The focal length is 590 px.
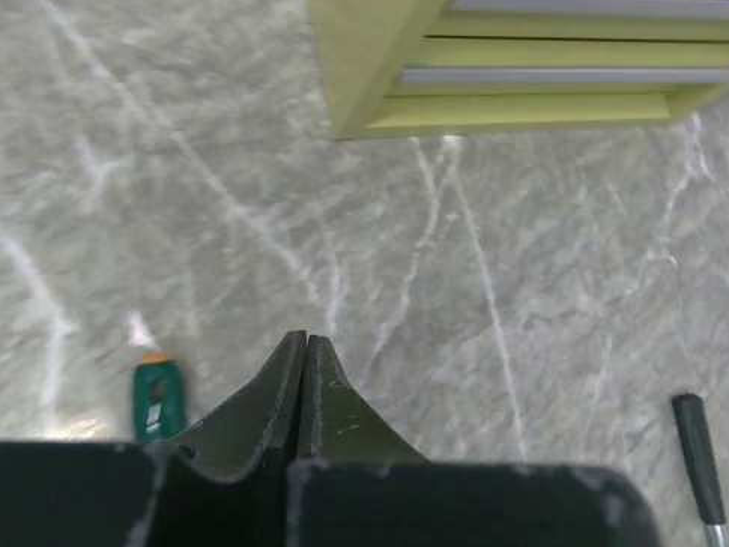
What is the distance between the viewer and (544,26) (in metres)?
0.309

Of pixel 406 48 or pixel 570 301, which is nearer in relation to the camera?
pixel 406 48

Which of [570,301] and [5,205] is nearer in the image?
[5,205]

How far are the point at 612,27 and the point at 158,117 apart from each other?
0.845 ft

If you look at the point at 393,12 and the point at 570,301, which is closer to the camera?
the point at 393,12

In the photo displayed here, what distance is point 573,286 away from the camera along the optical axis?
40.0cm

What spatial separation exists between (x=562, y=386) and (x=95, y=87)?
0.335 metres

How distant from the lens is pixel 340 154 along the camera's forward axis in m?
0.368

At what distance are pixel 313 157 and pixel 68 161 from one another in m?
0.140

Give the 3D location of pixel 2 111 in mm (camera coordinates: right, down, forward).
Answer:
(-197, -88, 308)

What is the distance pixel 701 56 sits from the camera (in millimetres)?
374

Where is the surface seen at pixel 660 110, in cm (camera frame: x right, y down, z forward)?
(21.8, -12.0, 44.3)

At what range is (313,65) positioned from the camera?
377 millimetres

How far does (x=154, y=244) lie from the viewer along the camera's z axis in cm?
31.8

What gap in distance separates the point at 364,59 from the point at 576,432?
25.8cm

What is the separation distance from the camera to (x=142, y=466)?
33 millimetres

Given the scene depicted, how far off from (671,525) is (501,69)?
303mm

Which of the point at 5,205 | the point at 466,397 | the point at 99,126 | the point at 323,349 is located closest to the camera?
the point at 323,349

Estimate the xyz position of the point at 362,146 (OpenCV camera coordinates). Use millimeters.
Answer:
(-1, -80, 374)

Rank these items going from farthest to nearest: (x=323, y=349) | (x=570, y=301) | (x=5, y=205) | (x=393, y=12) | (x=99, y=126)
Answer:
(x=570, y=301)
(x=99, y=126)
(x=5, y=205)
(x=393, y=12)
(x=323, y=349)

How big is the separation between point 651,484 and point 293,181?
298 mm

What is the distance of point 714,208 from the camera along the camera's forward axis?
1.508 ft

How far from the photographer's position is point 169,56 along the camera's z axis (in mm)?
347
